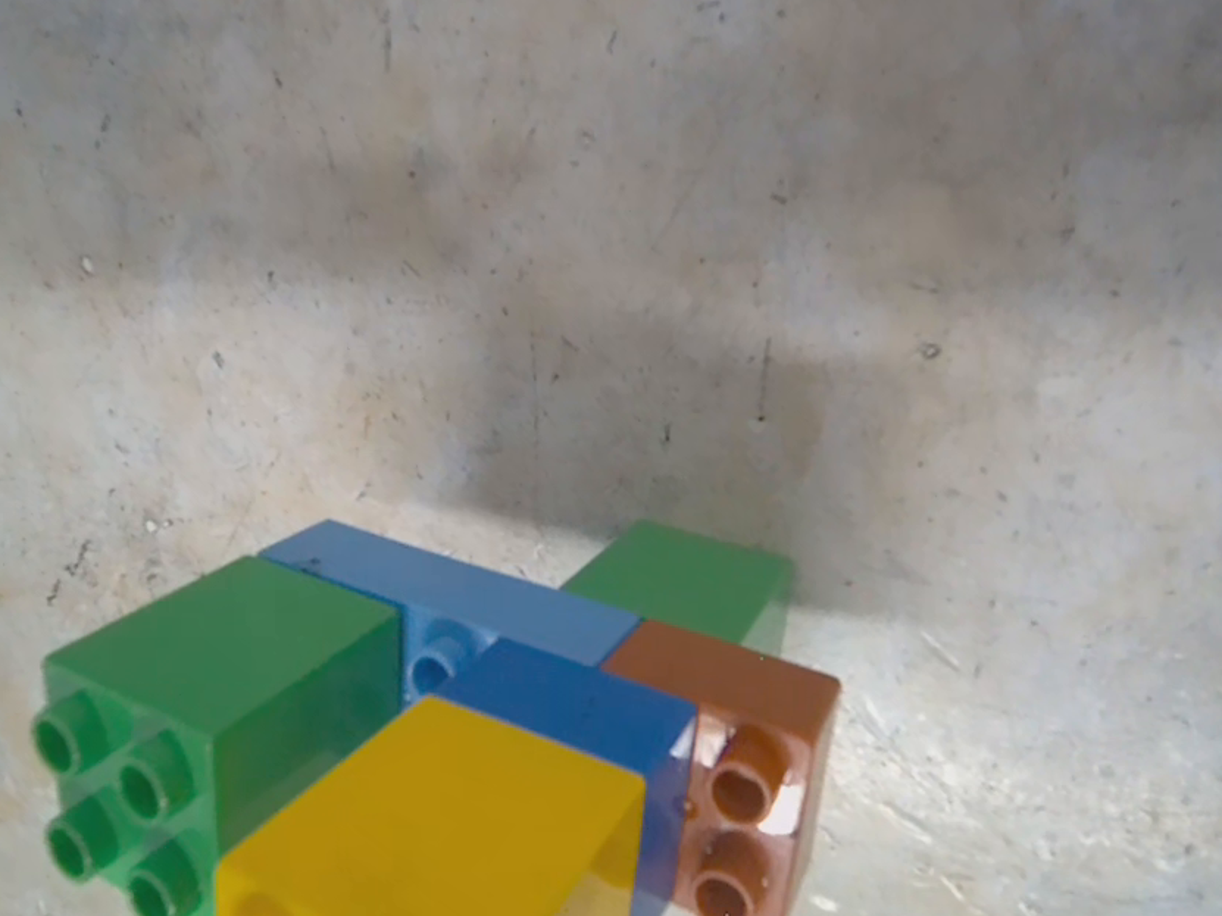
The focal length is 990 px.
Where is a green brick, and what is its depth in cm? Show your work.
Location: (693, 582)
Endpoints: (599, 554), (785, 608)
Size in pixels = sqrt((785 - 599)^2 + (608 - 554)^2) = 194 px
Physical size: about 3.4 cm
Distance from the camera = focal length * physical size / size in pixels = 990 * 3.4 / 194 = 17.4 cm
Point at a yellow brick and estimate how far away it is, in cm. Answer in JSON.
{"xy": [428, 894], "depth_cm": 8.9}
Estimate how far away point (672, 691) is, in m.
0.12
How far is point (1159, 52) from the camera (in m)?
0.14
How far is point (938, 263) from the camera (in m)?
0.16
